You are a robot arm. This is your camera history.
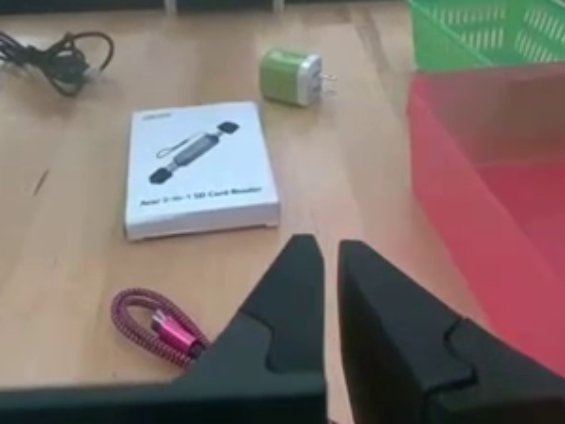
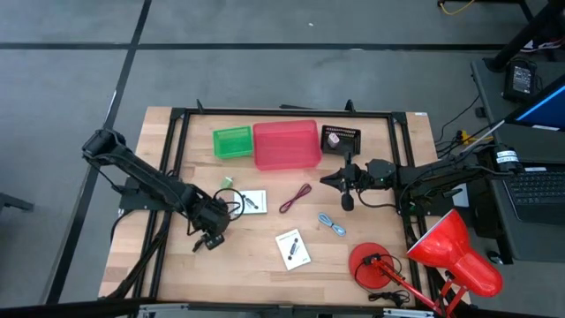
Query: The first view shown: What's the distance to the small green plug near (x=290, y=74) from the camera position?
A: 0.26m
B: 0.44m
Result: B: 0.44m
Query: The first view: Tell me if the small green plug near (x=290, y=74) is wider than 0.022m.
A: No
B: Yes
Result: B: Yes
